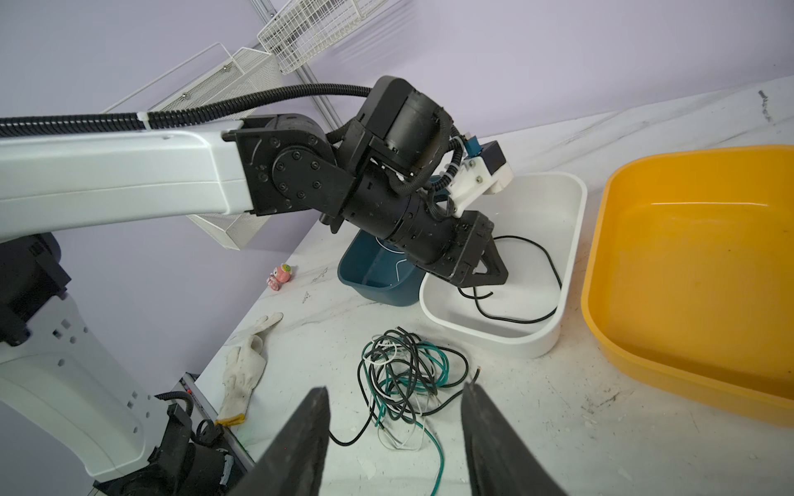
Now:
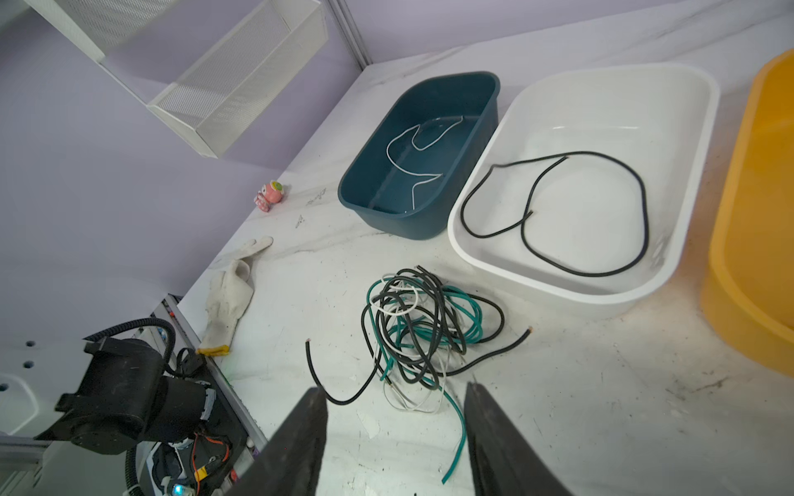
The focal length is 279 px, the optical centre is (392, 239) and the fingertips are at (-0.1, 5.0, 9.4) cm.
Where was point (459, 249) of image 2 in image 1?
[427, 312]
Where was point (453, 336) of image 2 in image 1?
[427, 381]
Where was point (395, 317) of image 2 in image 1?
[383, 370]
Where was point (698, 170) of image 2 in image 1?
[574, 247]
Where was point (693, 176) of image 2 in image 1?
[571, 252]
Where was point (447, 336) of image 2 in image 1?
[421, 381]
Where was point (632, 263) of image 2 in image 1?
[551, 313]
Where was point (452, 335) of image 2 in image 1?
[426, 380]
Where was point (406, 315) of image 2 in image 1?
[389, 365]
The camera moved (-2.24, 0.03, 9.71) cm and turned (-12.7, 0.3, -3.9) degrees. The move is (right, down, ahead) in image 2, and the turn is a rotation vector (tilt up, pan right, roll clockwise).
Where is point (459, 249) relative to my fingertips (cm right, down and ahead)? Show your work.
Match in image 1: (427, 312)
Lens distortion: small
With the camera's turn undone = (427, 312) rotated by (12.7, -0.3, 3.9) degrees = (422, 251)
Shift in x = 422 − 459 = -37 px
Pixels from centre = 422 − 392 = 30 px
Depth = (focal length × move right − pixels from centre × move ahead) / shift = (279 × (-2.24) − 30 × 9.71) / (-37) = (-624.96 − 291.3) / (-37) = -916.26 / (-37) = 24.8 cm
Right of the camera = (x − centre x) × depth / focal length = (459 − 392) × 24.8 / 279 = 6.0 cm
Down from the camera = (y − centre y) × depth / focal length = (249 − 239) × 24.8 / 279 = 0.9 cm
Offset = (right, down, depth) − fingertips = (6.0, 0.9, 24.8) − (-0.1, 5.0, 9.4) = (6.1, -4.1, 15.4) cm
If I closed now, would that point be between the fingertips? no
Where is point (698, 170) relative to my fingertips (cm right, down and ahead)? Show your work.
Match in image 1: (574, 247)
Lens distortion: small
With the camera's turn undone = (574, 247) rotated by (12.7, -0.3, 3.9) degrees = (575, 197)
Shift in x = 575 − 698 = -123 px
Pixels from centre = 575 − 392 = 183 px
Depth = (focal length × move right − pixels from centre × move ahead) / shift = (279 × (-2.24) − 183 × 9.71) / (-123) = (-624.96 − 1776.93) / (-123) = -2401.89 / (-123) = 19.5 cm
Right of the camera ≈ 21.5 cm
Down from the camera ≈ -4.6 cm
Offset = (right, down, depth) − fingertips = (21.5, -4.6, 19.5) − (-0.1, 5.0, 9.4) = (21.6, -9.6, 10.1) cm
If I closed now, would that point be between the fingertips? no
